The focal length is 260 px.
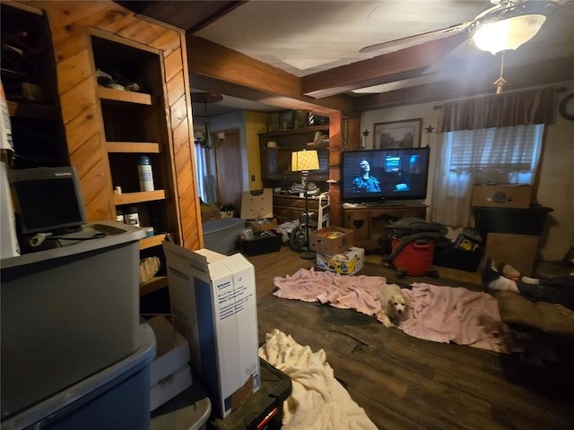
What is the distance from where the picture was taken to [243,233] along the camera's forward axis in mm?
3607

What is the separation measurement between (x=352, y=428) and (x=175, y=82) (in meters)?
1.78

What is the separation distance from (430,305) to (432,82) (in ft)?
8.16

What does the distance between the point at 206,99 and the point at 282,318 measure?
2.65m

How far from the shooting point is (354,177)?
3311 mm

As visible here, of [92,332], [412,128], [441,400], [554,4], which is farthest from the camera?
[412,128]

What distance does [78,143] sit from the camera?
3.05 ft

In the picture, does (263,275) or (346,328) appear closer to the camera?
(346,328)

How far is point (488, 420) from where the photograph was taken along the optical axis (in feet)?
4.01

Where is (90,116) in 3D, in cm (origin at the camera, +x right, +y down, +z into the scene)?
(-73, -37, 95)

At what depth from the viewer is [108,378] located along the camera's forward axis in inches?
21.9

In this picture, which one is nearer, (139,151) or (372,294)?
(139,151)

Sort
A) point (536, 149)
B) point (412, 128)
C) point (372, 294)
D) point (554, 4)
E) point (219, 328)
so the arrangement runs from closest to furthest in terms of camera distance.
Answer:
point (219, 328) < point (554, 4) < point (372, 294) < point (536, 149) < point (412, 128)

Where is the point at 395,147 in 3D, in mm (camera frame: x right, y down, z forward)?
(1512, -947, 3586)

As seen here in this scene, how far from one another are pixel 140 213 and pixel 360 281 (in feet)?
6.74

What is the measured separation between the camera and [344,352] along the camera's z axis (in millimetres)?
1694

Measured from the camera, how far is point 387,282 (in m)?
2.63

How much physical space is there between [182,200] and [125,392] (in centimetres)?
84

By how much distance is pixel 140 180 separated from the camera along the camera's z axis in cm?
120

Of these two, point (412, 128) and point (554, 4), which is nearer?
point (554, 4)

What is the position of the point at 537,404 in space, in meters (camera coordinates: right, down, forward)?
(1.27, 0.96, 1.30)

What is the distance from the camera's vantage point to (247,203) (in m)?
4.50

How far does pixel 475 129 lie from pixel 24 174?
3.77m
